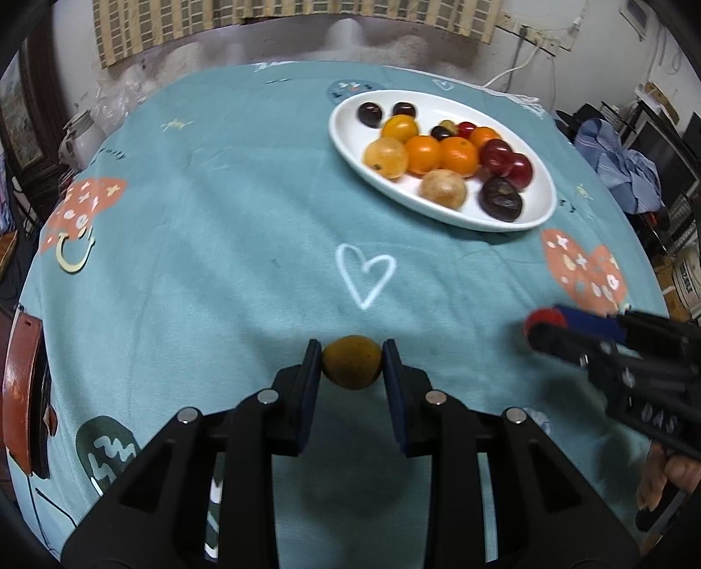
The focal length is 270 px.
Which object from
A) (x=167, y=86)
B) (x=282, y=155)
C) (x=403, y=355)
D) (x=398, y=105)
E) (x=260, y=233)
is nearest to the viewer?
(x=403, y=355)

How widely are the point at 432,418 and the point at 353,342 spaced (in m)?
0.050

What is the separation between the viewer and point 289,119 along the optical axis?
10.90 inches

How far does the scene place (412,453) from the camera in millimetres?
65

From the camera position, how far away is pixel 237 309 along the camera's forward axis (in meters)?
0.162

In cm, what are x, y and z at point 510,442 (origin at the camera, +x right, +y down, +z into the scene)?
(4.3, 4.5, 5.3)

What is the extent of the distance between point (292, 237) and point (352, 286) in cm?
5.8

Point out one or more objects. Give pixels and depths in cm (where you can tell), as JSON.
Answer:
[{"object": "white heart", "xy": [366, 273], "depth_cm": 18.5}, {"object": "red-brown chair", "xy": [24, 389]}, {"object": "dark wrinkled fruit", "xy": [500, 201], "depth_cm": 20.5}, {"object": "small yellow fruit", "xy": [351, 362], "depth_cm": 10.7}, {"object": "white oval plate", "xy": [536, 174], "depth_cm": 24.6}]

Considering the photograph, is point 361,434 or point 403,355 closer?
point 361,434

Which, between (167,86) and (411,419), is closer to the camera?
(411,419)

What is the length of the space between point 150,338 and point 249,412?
129 millimetres

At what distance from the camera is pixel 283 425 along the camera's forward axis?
0.070 m

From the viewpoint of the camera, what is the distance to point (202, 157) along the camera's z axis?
0.232 meters

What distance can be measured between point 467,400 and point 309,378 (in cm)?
11.0

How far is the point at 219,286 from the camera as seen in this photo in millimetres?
168

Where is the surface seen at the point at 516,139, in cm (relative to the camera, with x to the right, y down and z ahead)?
(22.0, -18.3, 27.2)

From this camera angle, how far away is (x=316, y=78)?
350 mm

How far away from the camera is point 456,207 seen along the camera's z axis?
0.658ft
